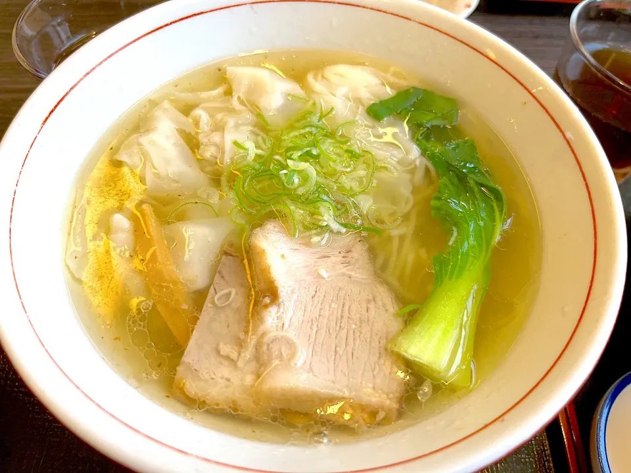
sensor-to-pork slice at (325, 329) distance (mm): 214
far object the spot at (363, 45) vs the spot at (2, 387): spot at (363, 45)
Distance (the spot at (578, 83), the spot at (2, 387)) (mm): 268
range to the bok choy at (465, 249) (mm): 220
camera depth of the spot at (578, 83) (mm): 270
